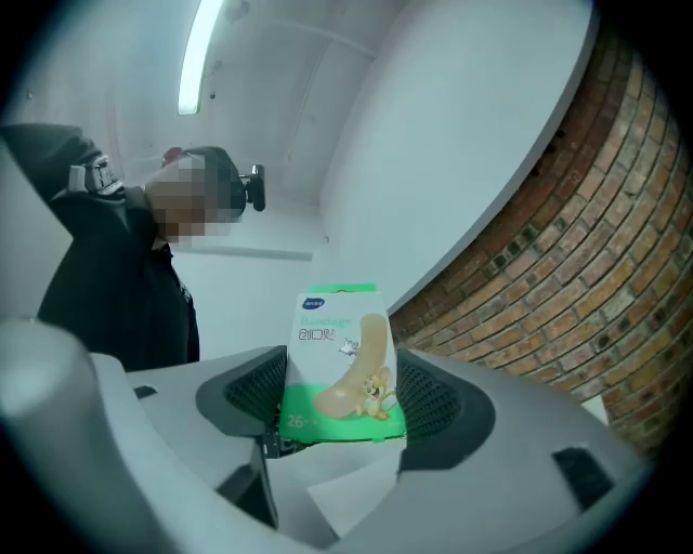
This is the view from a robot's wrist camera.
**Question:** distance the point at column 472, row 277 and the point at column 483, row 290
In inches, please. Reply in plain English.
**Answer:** approx 3 inches

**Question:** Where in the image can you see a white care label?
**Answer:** I can't answer that: there isn't a white care label in the photo.

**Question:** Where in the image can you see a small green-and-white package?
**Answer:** column 343, row 363

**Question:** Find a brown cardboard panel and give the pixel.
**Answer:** I can't see the brown cardboard panel here.

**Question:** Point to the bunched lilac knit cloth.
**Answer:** I don't see any bunched lilac knit cloth in this image.

